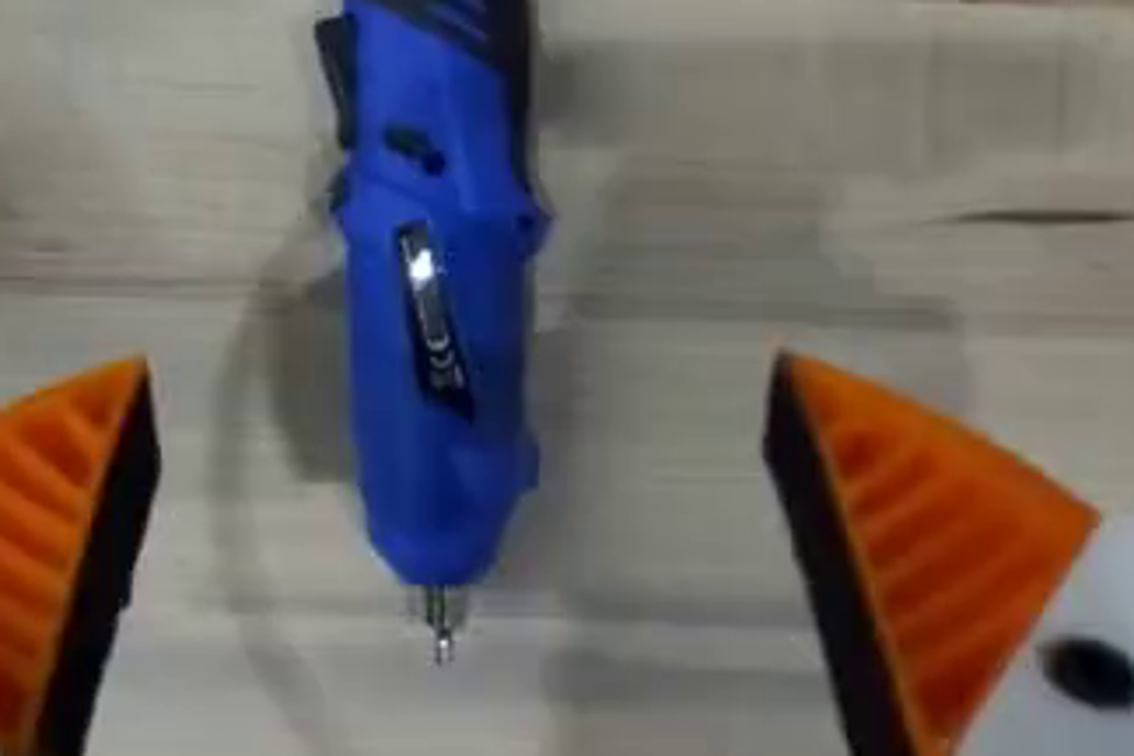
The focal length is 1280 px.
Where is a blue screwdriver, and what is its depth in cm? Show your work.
Location: (432, 33)
Endpoints: (341, 233), (547, 217)
Span in the image = √((547 - 341)² + (233 - 217)²) = 207 px
Real span ≈ 5.3 cm
Distance = focal length × real span / span in the image = 1280 × 5.3 / 207 = 32.8 cm
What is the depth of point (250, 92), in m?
0.356
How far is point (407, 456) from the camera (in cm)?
32.3
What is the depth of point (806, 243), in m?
0.358
